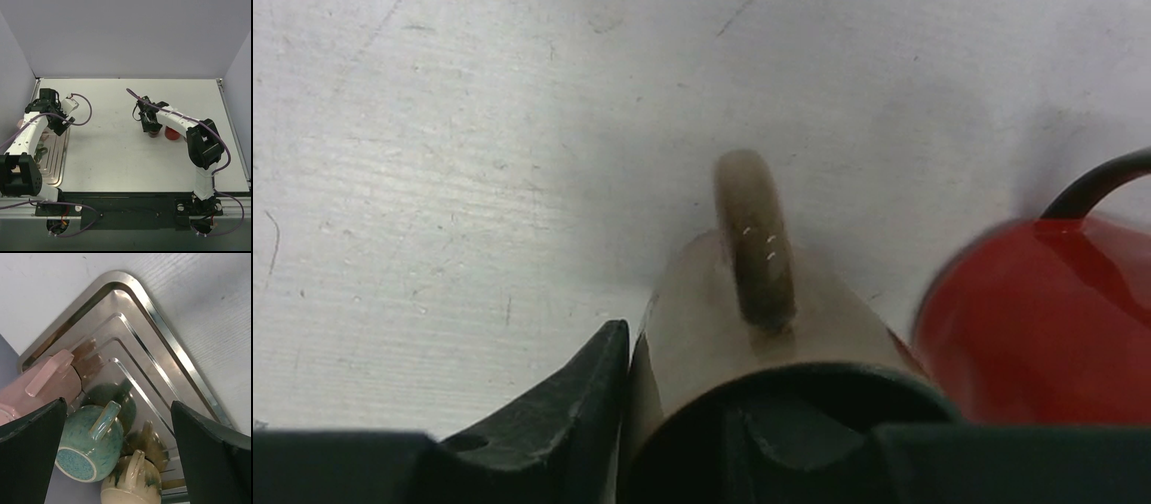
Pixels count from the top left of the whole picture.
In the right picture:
### I'm aiming for the handle located at (x=754, y=241): left or right from here?
right

### Please estimate the fingertips' distance from the brown mug located at (x=825, y=329).
6 cm

### Which way is the red mug located at (x=1033, y=329) from the gripper, left or right?
right

